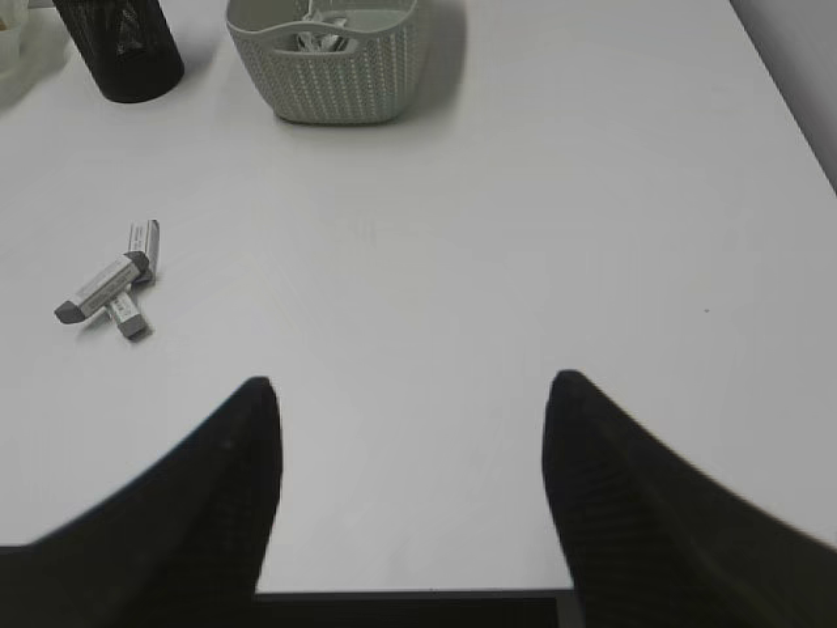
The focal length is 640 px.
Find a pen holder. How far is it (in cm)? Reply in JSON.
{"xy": [123, 39], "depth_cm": 54.3}
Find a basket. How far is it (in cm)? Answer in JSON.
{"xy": [361, 84], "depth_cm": 49.0}
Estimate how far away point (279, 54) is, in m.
0.474
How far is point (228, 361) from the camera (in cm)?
39.7
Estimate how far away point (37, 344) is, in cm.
41.6
